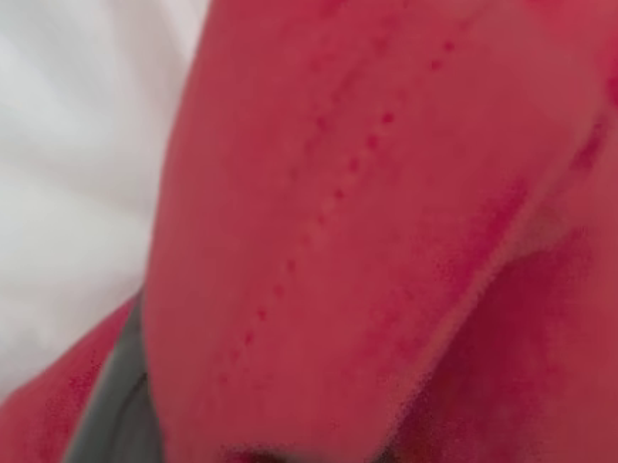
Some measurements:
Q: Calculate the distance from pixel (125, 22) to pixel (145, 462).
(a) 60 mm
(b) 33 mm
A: (a) 60 mm
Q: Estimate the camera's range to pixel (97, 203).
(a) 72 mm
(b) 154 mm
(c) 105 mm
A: (c) 105 mm
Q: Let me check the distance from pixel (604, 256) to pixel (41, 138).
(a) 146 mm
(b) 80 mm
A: (b) 80 mm
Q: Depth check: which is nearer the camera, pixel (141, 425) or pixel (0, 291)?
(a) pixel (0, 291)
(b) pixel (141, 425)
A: (b) pixel (141, 425)
